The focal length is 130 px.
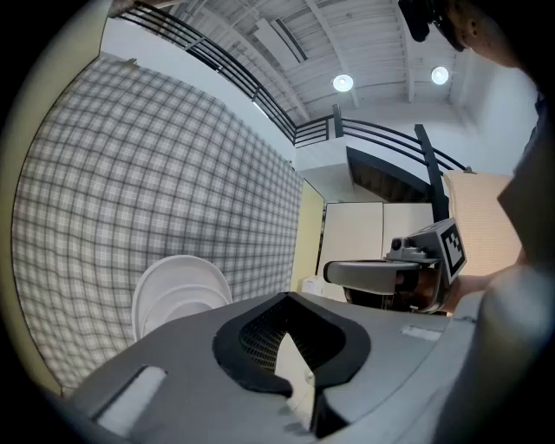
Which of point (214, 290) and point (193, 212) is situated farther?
point (193, 212)

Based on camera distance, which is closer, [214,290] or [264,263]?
[214,290]

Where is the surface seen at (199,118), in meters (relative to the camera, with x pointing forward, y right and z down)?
(0.491, -0.404, -0.529)

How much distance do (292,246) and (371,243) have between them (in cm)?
114.8

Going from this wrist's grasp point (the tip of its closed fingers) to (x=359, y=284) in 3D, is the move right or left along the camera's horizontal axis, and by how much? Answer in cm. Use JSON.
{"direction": "right", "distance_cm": 6.3}

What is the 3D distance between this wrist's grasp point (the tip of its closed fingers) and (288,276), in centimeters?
121.1

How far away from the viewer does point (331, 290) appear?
5.497 feet

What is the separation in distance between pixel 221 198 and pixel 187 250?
0.30 meters

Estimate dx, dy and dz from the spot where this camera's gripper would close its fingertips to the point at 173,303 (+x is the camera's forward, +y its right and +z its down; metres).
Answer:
(0.165, -0.309, 0.175)

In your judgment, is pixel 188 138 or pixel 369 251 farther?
pixel 369 251

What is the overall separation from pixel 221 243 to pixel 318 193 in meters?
1.51

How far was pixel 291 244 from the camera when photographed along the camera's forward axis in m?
1.25

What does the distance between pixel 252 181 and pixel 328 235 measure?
150.4 cm

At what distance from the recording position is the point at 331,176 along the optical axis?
2403mm

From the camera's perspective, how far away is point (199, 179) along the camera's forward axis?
0.54m

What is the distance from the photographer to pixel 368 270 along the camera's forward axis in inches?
3.83

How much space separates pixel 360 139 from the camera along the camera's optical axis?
199.1 centimetres

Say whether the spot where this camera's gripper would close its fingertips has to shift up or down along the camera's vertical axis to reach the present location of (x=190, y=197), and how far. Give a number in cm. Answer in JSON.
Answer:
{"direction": "up", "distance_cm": 17.0}

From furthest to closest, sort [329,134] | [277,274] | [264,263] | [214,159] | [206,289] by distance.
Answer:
[329,134]
[277,274]
[264,263]
[214,159]
[206,289]

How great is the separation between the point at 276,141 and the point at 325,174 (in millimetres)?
1122

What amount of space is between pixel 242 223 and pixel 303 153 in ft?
7.81

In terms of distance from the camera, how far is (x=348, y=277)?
10.6 centimetres

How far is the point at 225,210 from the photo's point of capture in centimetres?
66.8

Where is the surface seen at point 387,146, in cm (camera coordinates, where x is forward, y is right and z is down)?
(165.0, 181.2, -129.1)

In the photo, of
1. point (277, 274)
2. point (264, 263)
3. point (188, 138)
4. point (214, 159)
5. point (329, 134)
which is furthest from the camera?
point (329, 134)

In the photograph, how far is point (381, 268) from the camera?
94 millimetres

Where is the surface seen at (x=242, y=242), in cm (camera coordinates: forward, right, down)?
(76.7, -22.3, 11.4)
